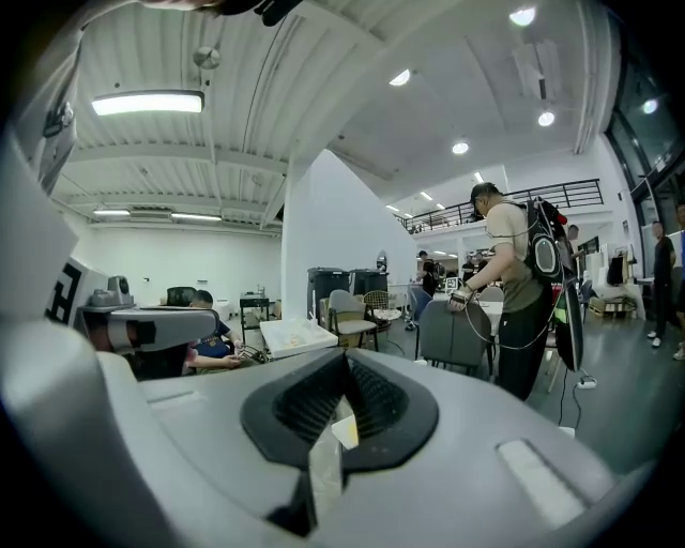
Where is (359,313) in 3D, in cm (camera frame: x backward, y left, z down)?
(-186.9, -13.1, 52.6)

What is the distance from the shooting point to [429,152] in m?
4.642

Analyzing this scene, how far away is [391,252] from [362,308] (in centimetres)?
246.5

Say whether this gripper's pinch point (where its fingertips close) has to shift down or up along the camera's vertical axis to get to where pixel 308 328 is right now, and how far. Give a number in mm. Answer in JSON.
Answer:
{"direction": "down", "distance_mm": 463}

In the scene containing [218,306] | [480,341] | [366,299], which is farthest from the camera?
[218,306]

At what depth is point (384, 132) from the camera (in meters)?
4.083

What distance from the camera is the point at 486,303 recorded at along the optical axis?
1403mm

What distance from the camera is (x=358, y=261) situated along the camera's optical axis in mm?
3232

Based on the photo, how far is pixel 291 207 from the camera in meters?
1.664

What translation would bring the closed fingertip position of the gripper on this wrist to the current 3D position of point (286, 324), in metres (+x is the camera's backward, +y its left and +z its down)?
(-1.350, 0.592, 0.490)

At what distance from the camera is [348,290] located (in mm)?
2251

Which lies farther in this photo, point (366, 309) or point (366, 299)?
point (366, 299)

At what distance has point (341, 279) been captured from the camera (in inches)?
86.29

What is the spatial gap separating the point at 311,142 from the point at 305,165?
0.365 meters

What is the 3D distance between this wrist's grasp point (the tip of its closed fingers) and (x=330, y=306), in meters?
1.601

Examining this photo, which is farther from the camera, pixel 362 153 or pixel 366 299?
pixel 362 153

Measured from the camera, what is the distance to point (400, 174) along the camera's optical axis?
5939mm

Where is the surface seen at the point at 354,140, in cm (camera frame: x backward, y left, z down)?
(-458.8, -22.5, -432.8)

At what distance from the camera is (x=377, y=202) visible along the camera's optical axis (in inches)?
147.31

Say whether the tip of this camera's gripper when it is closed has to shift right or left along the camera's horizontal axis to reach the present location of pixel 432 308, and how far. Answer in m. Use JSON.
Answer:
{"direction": "right", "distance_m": 0.532}

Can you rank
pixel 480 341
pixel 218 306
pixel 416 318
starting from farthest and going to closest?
pixel 218 306
pixel 416 318
pixel 480 341

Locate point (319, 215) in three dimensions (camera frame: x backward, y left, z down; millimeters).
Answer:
(-2697, 497, -928)

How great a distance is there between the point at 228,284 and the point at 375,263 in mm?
4056

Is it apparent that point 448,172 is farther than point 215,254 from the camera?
Yes

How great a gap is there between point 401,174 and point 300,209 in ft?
19.499

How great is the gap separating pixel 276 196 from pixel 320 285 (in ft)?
5.902

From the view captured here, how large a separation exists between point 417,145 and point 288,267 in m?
5.823
